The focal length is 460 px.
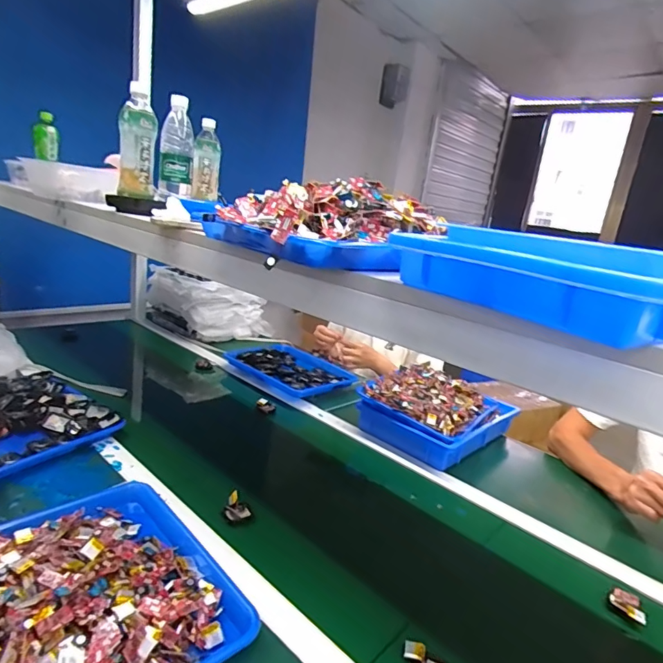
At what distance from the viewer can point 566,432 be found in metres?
1.003

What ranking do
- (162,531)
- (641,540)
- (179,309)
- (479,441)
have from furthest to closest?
1. (179,309)
2. (479,441)
3. (641,540)
4. (162,531)

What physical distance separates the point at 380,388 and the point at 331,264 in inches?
25.10

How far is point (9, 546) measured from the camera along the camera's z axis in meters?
0.555

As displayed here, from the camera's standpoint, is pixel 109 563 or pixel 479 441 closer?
pixel 109 563

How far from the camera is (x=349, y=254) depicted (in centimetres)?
42.7

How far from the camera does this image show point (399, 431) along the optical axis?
3.103 feet

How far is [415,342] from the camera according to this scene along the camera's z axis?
40.7cm

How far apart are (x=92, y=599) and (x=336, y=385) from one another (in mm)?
747

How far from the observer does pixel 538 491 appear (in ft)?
3.057

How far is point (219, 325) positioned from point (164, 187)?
58.8cm

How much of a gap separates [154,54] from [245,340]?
0.898 meters

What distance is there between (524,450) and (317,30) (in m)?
2.128

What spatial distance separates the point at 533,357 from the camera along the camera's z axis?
1.109 ft

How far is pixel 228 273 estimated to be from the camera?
58.9 cm

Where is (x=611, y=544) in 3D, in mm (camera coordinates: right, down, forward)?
(495, 376, 811)

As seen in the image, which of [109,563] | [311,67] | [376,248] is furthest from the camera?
[311,67]

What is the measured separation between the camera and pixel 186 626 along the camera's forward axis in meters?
0.484

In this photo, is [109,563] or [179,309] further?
[179,309]

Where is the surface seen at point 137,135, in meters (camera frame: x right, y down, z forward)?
(-0.325, -0.328, 0.768)

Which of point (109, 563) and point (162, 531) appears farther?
point (162, 531)

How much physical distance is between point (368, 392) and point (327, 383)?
0.667ft

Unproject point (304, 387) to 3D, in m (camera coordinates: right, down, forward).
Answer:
(-0.066, 0.139, 1.133)
